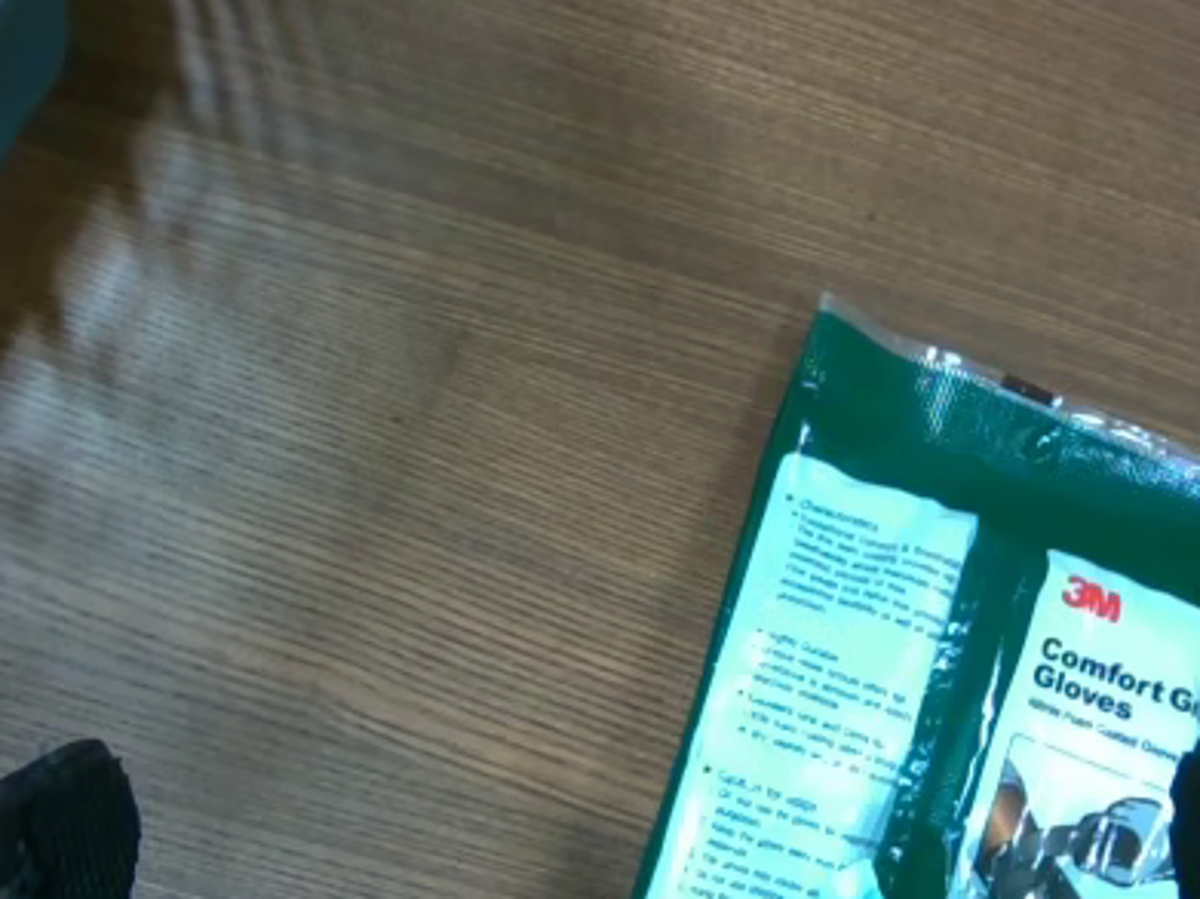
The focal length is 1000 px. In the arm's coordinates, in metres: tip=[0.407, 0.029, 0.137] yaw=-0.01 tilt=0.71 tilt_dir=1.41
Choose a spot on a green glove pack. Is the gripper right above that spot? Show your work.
Green glove pack: pixel (983, 630)
Going straight down, the gripper lands at: (569, 730)
Gap right in the picture ≈ 0.099 m
Gap up in the picture ≈ 0.024 m
Picture right, in the arm's axes = (cos(yaw), sin(yaw)) = (cos(-0.01), sin(-0.01)) = (1.000, -0.010)
Picture up, in the arm's axes = (-sin(yaw), cos(yaw)) = (0.010, 1.000)
Move = gap right × picture right + gap up × picture up = 0.099 × (1.000, -0.010) + 0.024 × (0.010, 1.000) = (0.099, 0.023) m
Target = tip + move = (0.407, 0.029) + (0.099, 0.023) = (0.506, 0.052) m
Distance to move = √(0.099² + 0.023²) = 0.102 m
Lined up (within 0.02 m)? 0.102 ≥ 0.02, so no
